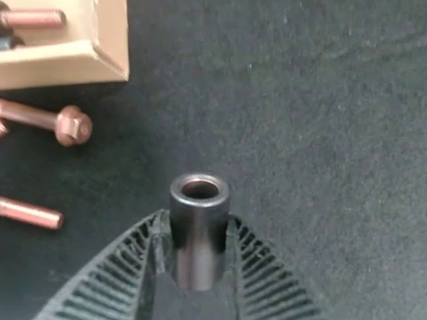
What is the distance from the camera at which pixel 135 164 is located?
20.5cm

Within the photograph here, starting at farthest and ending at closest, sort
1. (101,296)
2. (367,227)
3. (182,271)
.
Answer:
(367,227), (182,271), (101,296)

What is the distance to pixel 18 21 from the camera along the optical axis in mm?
203

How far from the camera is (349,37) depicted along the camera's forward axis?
0.195 metres

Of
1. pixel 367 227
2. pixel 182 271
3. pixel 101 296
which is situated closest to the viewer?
pixel 101 296

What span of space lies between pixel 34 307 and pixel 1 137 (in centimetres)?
9.5

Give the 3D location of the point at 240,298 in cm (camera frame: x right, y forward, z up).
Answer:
(0.7, 9.4, -3.4)

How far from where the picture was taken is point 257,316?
88 mm

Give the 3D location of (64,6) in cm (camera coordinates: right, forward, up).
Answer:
(-8.1, 21.6, 8.4)

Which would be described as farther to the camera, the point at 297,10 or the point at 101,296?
the point at 297,10

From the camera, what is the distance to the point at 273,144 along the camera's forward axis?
195 mm

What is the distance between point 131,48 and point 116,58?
0.023 meters

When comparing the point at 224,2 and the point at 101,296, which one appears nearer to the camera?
the point at 101,296

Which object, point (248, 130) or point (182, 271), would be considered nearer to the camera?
point (182, 271)

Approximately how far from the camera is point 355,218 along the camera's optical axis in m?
0.185

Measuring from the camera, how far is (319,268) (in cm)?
18.6

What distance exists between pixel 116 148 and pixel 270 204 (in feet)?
0.284

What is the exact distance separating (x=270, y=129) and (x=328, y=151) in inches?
1.21

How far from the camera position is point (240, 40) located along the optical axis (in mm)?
203

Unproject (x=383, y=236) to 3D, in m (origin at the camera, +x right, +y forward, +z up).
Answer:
(0.080, 0.182, -0.036)

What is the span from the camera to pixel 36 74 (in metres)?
0.189

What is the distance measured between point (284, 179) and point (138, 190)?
0.076 m
